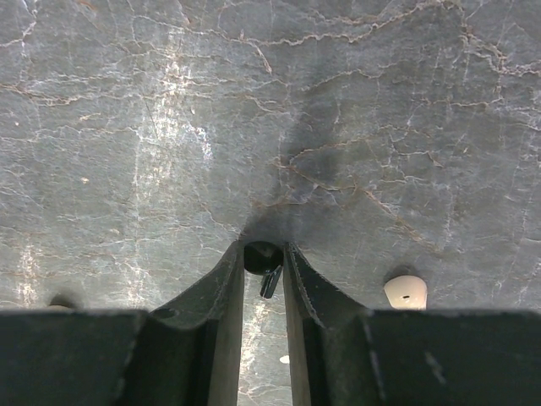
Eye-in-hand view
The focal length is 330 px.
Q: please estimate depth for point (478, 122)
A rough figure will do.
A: 13 cm.
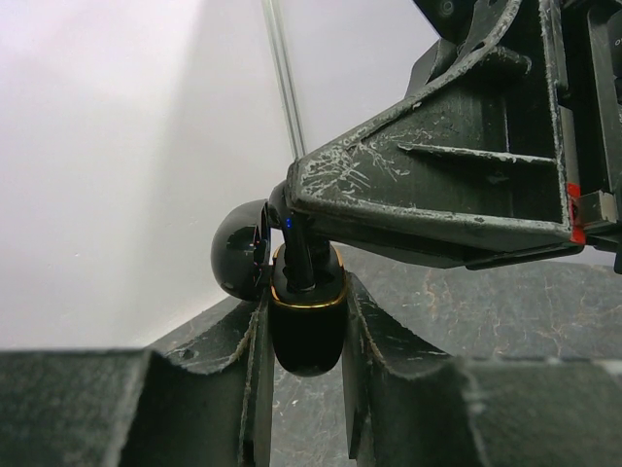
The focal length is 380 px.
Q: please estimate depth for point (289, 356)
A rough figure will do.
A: 13 cm.
